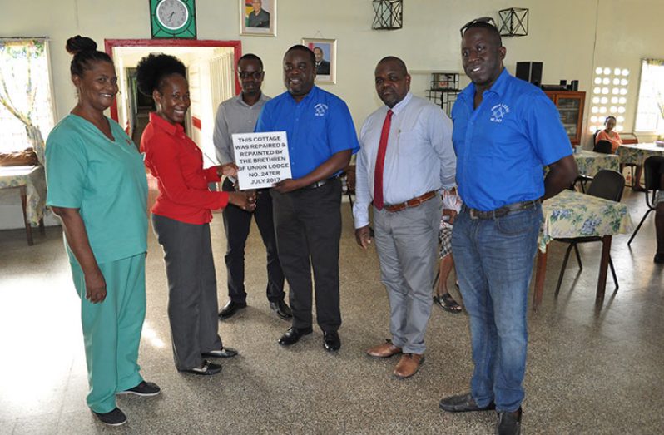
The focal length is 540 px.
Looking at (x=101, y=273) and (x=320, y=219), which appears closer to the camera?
(x=101, y=273)

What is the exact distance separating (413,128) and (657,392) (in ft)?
6.12

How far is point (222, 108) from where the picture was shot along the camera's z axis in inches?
148

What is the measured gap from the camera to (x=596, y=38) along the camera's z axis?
9.10 m

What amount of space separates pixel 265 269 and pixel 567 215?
253 cm

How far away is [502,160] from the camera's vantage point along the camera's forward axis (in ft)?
6.88

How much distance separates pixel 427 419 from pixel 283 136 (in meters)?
1.65

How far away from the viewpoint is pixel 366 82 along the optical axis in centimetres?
769

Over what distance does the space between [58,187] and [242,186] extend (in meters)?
1.07

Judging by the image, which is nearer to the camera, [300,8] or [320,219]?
[320,219]

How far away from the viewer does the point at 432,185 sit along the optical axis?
9.16ft

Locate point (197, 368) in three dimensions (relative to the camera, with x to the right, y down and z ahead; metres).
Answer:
(-0.74, 0.83, 2.94)

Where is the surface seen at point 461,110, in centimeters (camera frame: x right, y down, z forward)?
(55, -46, 229)

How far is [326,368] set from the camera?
3014 mm

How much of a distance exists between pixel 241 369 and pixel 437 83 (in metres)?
6.10

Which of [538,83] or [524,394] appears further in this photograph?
[538,83]

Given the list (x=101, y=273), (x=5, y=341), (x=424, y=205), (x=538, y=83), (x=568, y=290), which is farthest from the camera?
(x=538, y=83)

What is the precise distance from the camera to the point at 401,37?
7730 mm

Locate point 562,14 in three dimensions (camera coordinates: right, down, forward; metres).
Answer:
(3.74, -3.30, 8.70)

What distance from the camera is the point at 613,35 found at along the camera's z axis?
9234 mm

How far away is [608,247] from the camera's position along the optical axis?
401cm

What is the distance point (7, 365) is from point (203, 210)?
1.53 m

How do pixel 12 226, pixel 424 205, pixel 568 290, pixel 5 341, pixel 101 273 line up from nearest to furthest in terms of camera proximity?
1. pixel 101 273
2. pixel 424 205
3. pixel 5 341
4. pixel 568 290
5. pixel 12 226
